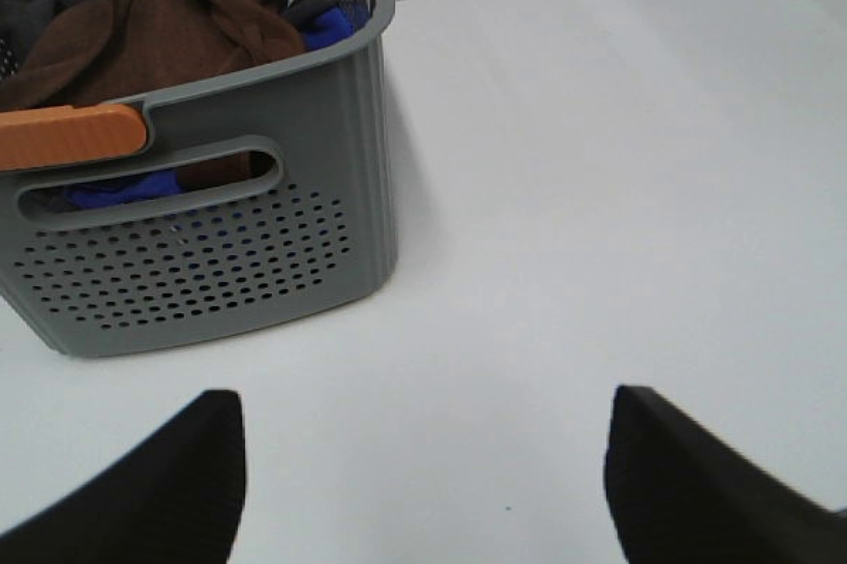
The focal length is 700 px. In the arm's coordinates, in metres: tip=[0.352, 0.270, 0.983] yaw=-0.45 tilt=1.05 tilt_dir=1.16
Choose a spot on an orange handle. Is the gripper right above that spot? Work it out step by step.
Orange handle: at (58, 138)
Where the gripper would land: below the picture
Offset right in the picture ≈ -0.153 m
Offset up in the picture ≈ 0.169 m
Picture right, in the arm's axes = (cos(yaw), sin(yaw)) = (cos(-0.45), sin(-0.45)) = (0.900, -0.435)
Picture up, in the arm's axes = (-sin(yaw), cos(yaw)) = (0.435, 0.900)
Move = offset right × picture right + offset up × picture up = -0.153 × (0.900, -0.435) + 0.169 × (0.435, 0.900) = (-0.064, 0.219) m
Target = tip + move = (0.352, 0.270) + (-0.064, 0.219) = (0.288, 0.489) m
Length of the move = √((-0.064)² + 0.219²) = 0.228 m
Lined up (within 0.02 m)? 0.228 ≥ 0.02, so no
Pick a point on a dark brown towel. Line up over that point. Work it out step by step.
Dark brown towel: at (156, 24)
Where the gripper would land: below the picture
Offset right in the picture ≈ -0.184 m
Offset up in the picture ≈ 0.367 m
Picture right, in the arm's axes = (cos(yaw), sin(yaw)) = (cos(-0.45), sin(-0.45)) = (0.900, -0.435)
Picture up, in the arm's axes = (-sin(yaw), cos(yaw)) = (0.435, 0.900)
Move = offset right × picture right + offset up × picture up = -0.184 × (0.900, -0.435) + 0.367 × (0.435, 0.900) = (-0.006, 0.410) m
Target = tip + move = (0.352, 0.270) + (-0.006, 0.410) = (0.346, 0.680) m
Length of the move = √((-0.006)² + 0.410²) = 0.410 m
Lined up before the move (within 0.02 m)? 0.410 ≥ 0.02, so no
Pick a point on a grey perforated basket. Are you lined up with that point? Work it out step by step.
Grey perforated basket: at (214, 248)
Where the gripper would land: below the picture
Offset right in the picture ≈ -0.117 m
Offset up in the picture ≈ 0.188 m
Picture right, in the arm's axes = (cos(yaw), sin(yaw)) = (cos(-0.45), sin(-0.45)) = (0.900, -0.435)
Picture up, in the arm's axes = (-sin(yaw), cos(yaw)) = (0.435, 0.900)
Move = offset right × picture right + offset up × picture up = -0.117 × (0.900, -0.435) + 0.188 × (0.435, 0.900) = (-0.024, 0.220) m
Target = tip + move = (0.352, 0.270) + (-0.024, 0.220) = (0.328, 0.490) m
Length of the move = √((-0.024)² + 0.220²) = 0.221 m
Lined up (within 0.02 m)? 0.221 ≥ 0.02, so no
